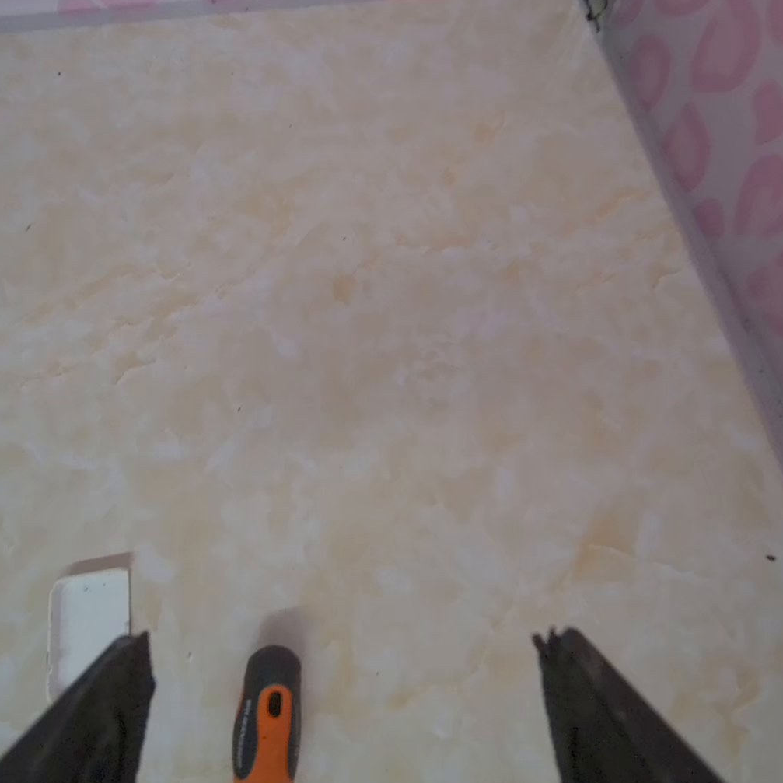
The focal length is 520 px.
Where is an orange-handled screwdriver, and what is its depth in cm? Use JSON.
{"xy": [264, 735], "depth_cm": 22.9}
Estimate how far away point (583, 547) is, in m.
0.292
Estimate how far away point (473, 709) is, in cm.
26.3
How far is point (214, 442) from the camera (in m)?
0.302
